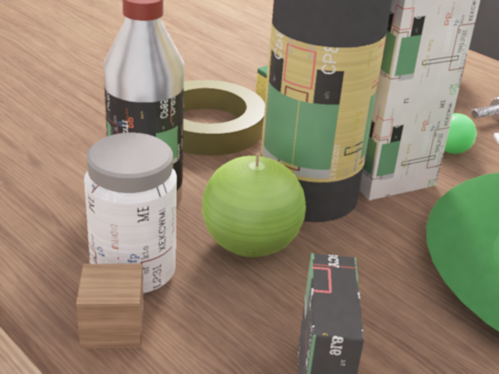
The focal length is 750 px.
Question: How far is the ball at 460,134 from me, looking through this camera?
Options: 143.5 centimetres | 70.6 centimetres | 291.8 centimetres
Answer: 70.6 centimetres

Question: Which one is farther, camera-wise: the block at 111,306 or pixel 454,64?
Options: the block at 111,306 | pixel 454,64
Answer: pixel 454,64

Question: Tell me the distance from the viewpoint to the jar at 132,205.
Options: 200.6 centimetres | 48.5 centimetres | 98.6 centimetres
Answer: 48.5 centimetres

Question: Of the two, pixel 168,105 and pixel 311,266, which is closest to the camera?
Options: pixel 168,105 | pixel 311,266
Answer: pixel 311,266

